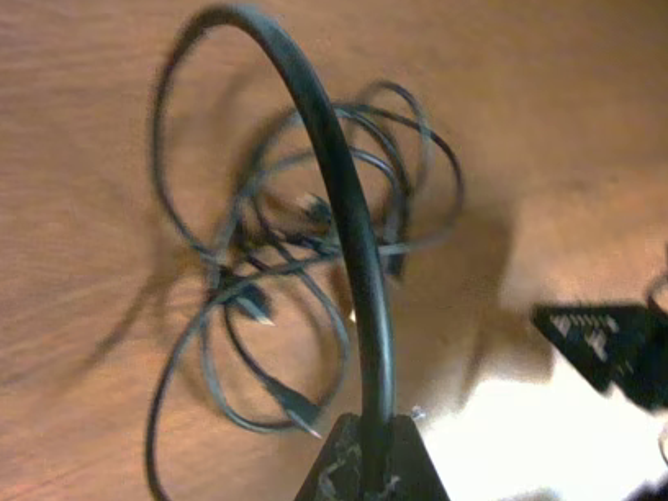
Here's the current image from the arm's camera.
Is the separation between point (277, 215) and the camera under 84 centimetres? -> Yes
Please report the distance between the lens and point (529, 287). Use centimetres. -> 49 centimetres
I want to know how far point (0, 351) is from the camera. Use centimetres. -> 33 centimetres
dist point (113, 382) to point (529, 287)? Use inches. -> 14 inches
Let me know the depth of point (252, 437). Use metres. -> 0.37 metres
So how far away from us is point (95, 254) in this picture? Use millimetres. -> 354 millimetres
